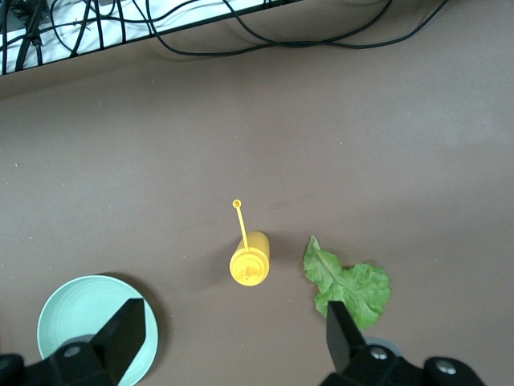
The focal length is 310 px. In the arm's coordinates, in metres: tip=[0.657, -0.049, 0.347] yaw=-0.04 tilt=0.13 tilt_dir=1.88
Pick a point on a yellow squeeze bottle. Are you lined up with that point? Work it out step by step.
Yellow squeeze bottle: pixel (250, 257)
Where the gripper would land: (258, 239)
Offset right in the picture ≈ -0.007 m
Offset up in the picture ≈ -0.012 m
Picture right, in the arm's axes = (cos(yaw), sin(yaw)) = (cos(-0.04), sin(-0.04)) = (0.999, -0.040)
Picture up, in the arm's axes = (-sin(yaw), cos(yaw)) = (0.040, 0.999)
Move = offset right × picture right + offset up × picture up = -0.007 × (0.999, -0.040) + (-0.012) × (0.040, 0.999) = (-0.007, -0.012) m
Target = tip + move = (0.657, -0.049) + (-0.007, -0.012) = (0.650, -0.061) m
Length of the move = √((-0.007)² + (-0.012)²) = 0.014 m
Lined up (within 0.02 m)? 0.014 < 0.02, so yes
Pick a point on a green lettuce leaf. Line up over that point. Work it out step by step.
Green lettuce leaf: pixel (361, 285)
Where the gripper would land: (258, 239)
Offset right in the picture ≈ 0.162 m
Offset up in the picture ≈ -0.086 m
Picture right, in the arm's axes = (cos(yaw), sin(yaw)) = (cos(-0.04), sin(-0.04)) = (0.999, -0.040)
Picture up, in the arm's axes = (-sin(yaw), cos(yaw)) = (0.040, 0.999)
Move = offset right × picture right + offset up × picture up = 0.162 × (0.999, -0.040) + (-0.086) × (0.040, 0.999) = (0.158, -0.092) m
Target = tip + move = (0.657, -0.049) + (0.158, -0.092) = (0.815, -0.141) m
Length of the move = √(0.158² + (-0.092)²) = 0.183 m
Lined up before moving (within 0.02 m)? 0.183 ≥ 0.02, so no
